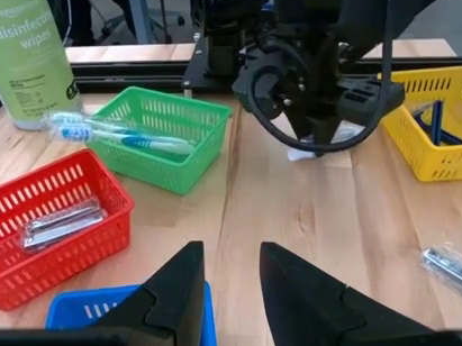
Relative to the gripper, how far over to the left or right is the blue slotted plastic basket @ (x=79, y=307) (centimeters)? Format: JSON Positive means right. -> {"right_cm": -9.8}
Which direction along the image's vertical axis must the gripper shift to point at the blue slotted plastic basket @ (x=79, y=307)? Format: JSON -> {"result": "down"}
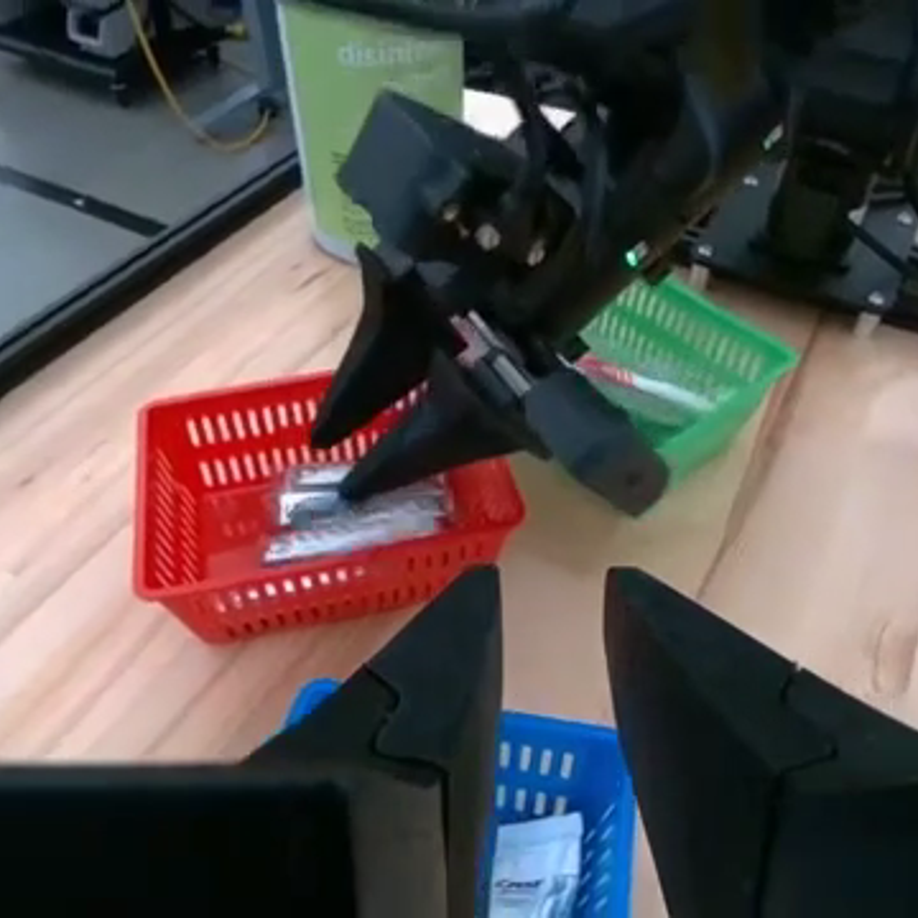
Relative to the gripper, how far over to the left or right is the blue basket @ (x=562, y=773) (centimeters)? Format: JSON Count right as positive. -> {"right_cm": 1.7}
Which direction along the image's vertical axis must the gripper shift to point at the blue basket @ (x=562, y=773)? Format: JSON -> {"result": "down"}
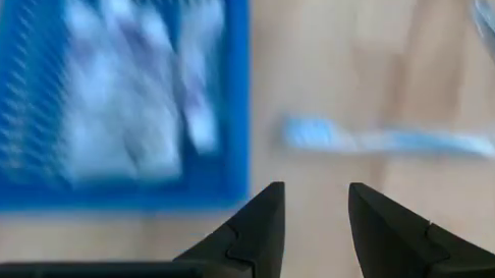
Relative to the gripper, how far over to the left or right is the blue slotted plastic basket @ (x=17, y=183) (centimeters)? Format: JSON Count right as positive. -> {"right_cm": -13.2}
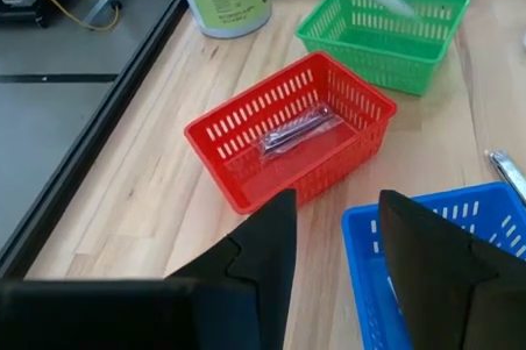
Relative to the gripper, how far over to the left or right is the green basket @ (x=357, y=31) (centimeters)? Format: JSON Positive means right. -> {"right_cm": 5.3}
